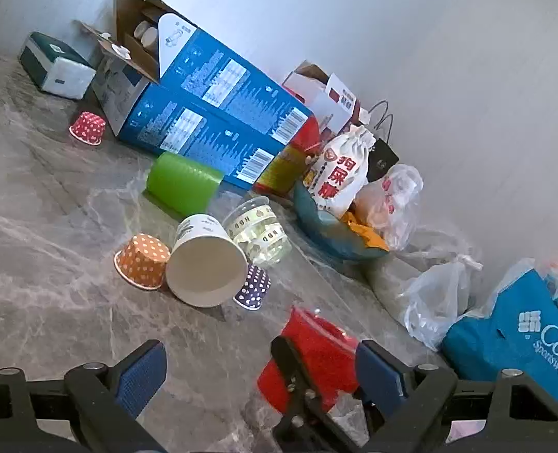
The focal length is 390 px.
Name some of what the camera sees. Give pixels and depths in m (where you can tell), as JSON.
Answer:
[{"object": "Columbia bag", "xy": [534, 352], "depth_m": 0.600}, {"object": "green cup", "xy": [180, 182], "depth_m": 0.440}, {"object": "clear printed cup", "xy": [258, 230]}, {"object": "snack bag", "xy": [338, 176], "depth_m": 0.712}, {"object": "orange dotted cup", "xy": [142, 261], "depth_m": 0.299}, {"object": "white paper cup", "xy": [204, 261], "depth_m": 0.321}]

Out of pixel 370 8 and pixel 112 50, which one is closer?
pixel 112 50

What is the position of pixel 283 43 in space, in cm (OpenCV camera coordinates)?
(1.4, -46.0, 88.8)

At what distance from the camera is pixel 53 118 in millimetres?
448

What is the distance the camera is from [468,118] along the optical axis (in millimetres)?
1063

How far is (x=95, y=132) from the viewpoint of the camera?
1.502ft

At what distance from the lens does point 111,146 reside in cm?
49.9

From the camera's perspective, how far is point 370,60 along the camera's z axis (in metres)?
1.097

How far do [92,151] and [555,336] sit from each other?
2.805 feet

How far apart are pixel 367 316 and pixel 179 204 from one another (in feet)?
1.196

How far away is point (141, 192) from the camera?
44.8 centimetres

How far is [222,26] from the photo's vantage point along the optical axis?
765 mm

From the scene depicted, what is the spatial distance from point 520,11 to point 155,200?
1.334m

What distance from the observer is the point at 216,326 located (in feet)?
1.094

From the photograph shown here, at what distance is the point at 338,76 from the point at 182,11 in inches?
21.05

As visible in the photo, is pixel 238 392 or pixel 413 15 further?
pixel 413 15

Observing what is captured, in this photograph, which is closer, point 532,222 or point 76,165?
point 76,165

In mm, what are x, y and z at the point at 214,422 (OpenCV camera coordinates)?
(-43, 133, 236)
